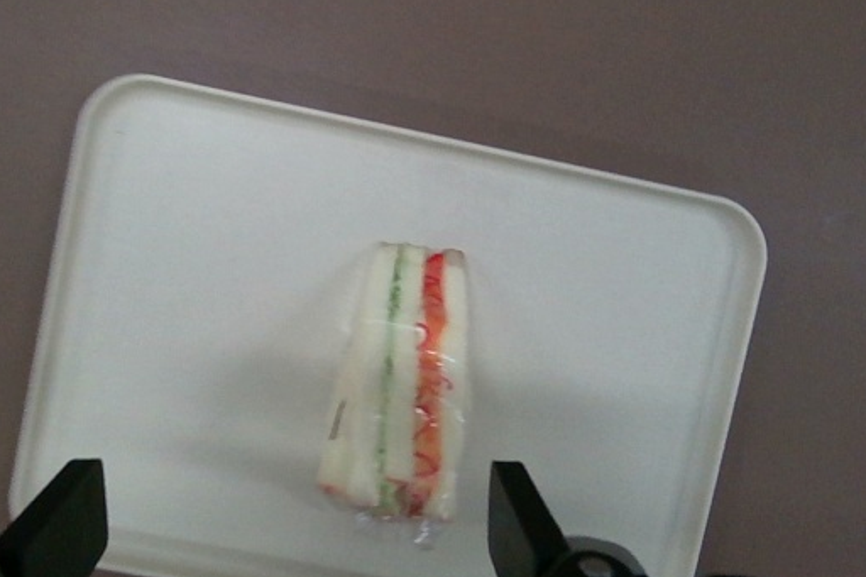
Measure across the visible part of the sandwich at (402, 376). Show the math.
True size ≈ 13.4 cm
Endpoints: (382, 516), (422, 247)
Size in pixels = sqrt((422 - 382)^2 + (516 - 247)^2) = 272 px
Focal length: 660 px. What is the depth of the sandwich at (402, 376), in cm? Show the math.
Depth = focal length * true size / size in pixels = 660 * 13.4 / 272 = 32.5 cm
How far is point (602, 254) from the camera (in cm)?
36.3
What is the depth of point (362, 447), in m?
0.302
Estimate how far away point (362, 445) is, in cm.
30.3
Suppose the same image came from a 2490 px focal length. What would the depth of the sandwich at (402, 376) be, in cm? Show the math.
Depth = focal length * true size / size in pixels = 2490 * 13.4 / 272 = 122.7 cm
